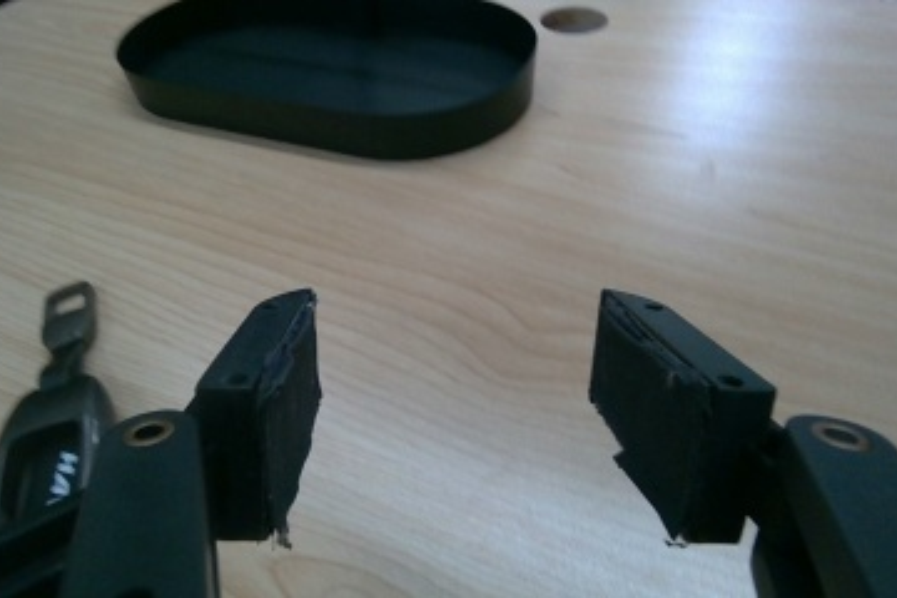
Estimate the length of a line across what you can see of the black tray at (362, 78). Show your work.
Real span: about 25.3 cm
Edge pixels: (130, 79), (531, 79)
Apparent span = 531 - 130 = 401 px
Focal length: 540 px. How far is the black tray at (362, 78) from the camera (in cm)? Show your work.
Depth = focal length * real span / apparent span = 540 * 25.3 / 401 = 34.1 cm
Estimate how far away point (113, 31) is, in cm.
46.7
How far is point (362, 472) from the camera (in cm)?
18.9
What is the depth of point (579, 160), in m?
0.292
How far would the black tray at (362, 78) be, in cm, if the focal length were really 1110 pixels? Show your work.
Depth = focal length * real span / apparent span = 1110 * 25.3 / 401 = 70.0 cm
